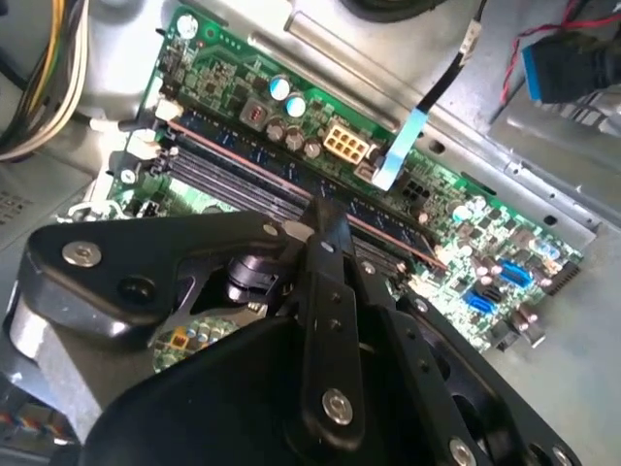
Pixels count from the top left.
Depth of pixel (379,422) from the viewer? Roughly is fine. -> It's roughly 0.07 m from the lens.
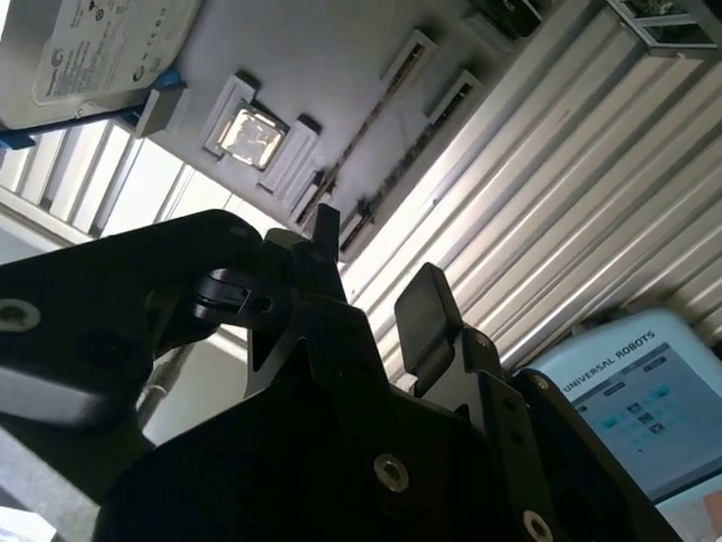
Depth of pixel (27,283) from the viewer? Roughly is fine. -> It's roughly 0.07 m from the lens.
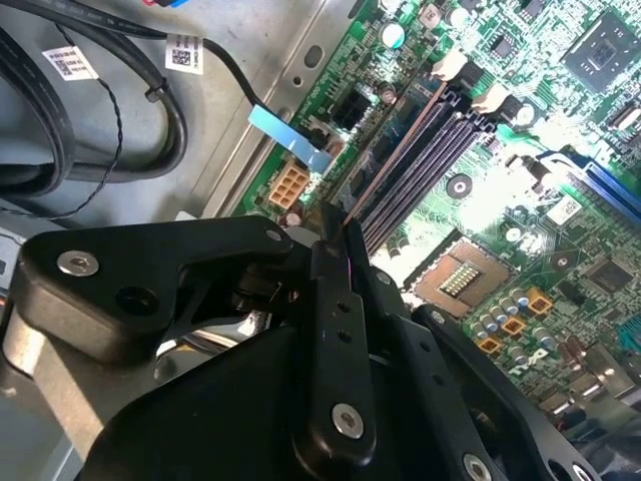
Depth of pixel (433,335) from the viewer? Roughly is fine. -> It's roughly 0.11 m from the lens.
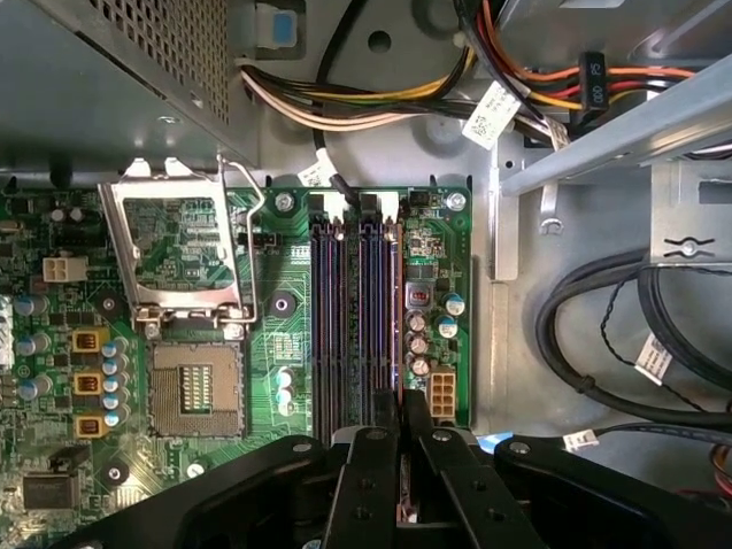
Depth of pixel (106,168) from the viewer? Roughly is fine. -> It's roughly 0.19 m from the lens.
